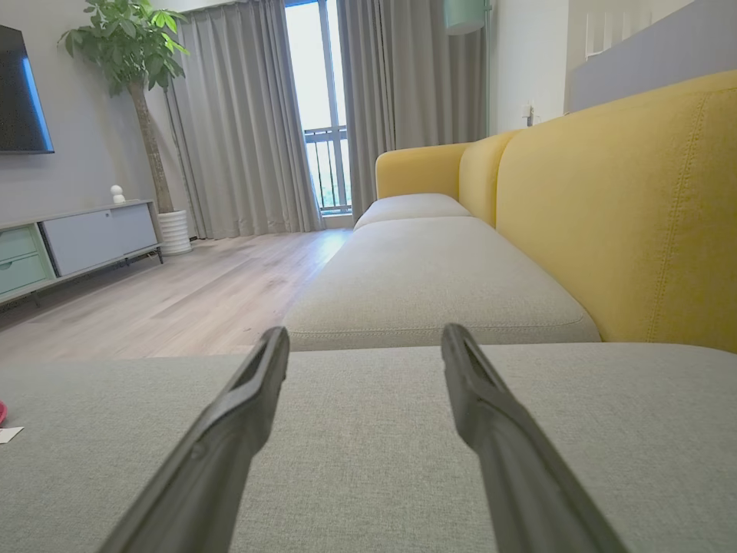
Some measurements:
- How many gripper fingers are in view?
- There are two gripper fingers in view.
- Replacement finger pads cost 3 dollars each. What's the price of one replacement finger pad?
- One replacement finger pad costs 3 dollars.
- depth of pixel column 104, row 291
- 2.28 metres.
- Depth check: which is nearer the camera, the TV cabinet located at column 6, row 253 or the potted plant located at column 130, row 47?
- The TV cabinet.
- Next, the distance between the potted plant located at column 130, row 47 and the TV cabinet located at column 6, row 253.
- 1.78 metres.
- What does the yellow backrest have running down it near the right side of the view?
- It has a line of visible stitching along a seam.
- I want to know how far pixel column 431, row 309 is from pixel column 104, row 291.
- 2.39 metres.
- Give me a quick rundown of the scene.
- It's a living room seen from low over a sofa with grey seats and a yellow backrest, with two gripper fingers in the foreground. A low cabinet, a wall-mounted screen and a tall plant are on the left. Curtains hang on either side of a bright window at the back.
